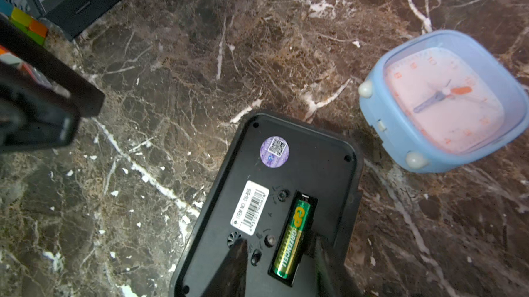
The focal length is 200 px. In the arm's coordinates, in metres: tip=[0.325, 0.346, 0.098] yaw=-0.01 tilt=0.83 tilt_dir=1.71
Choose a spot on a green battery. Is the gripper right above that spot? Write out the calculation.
Green battery: at (292, 237)
Going straight down, the gripper lands at: (290, 237)
Offset right in the image ≈ 0.002 m
Offset up in the image ≈ 0.001 m
Image right, in the arm's axes = (cos(yaw), sin(yaw)) = (cos(-0.01), sin(-0.01)) = (1.000, -0.010)
Image up, in the arm's axes = (-sin(yaw), cos(yaw)) = (0.010, 1.000)
Move = offset right × image right + offset up × image up = 0.002 × (1.000, -0.010) + 0.001 × (0.010, 1.000) = (0.002, 0.001) m
Target = tip + move = (0.325, 0.346) + (0.002, 0.001) = (0.327, 0.347) m
Length of the move = √(0.002² + 0.001²) = 0.002 m
Lined up (within 0.02 m)? 0.002 < 0.02, so yes
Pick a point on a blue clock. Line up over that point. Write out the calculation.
Blue clock: at (442, 99)
Going straight down, the gripper lands at: (290, 237)
Offset right in the image ≈ 0.112 m
Offset up in the image ≈ 0.089 m
Image right, in the arm's axes = (cos(yaw), sin(yaw)) = (cos(-0.01), sin(-0.01)) = (1.000, -0.010)
Image up, in the arm's axes = (-sin(yaw), cos(yaw)) = (0.010, 1.000)
Move = offset right × image right + offset up × image up = 0.112 × (1.000, -0.010) + 0.089 × (0.010, 1.000) = (0.113, 0.088) m
Target = tip + move = (0.325, 0.346) + (0.113, 0.088) = (0.438, 0.434) m
Length of the move = √(0.113² + 0.088²) = 0.143 m
Lined up before moving (within 0.02 m)? 0.143 ≥ 0.02, so no
